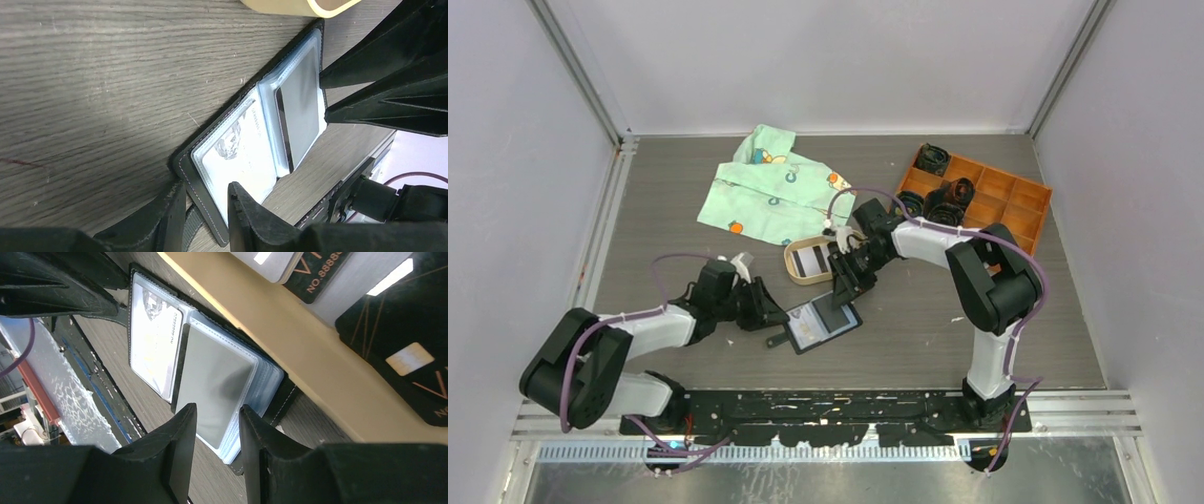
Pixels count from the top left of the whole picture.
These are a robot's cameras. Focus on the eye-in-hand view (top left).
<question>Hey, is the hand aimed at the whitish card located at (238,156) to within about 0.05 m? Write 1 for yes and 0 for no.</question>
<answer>1</answer>
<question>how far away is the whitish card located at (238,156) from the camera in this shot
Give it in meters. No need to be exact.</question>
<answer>0.17</answer>
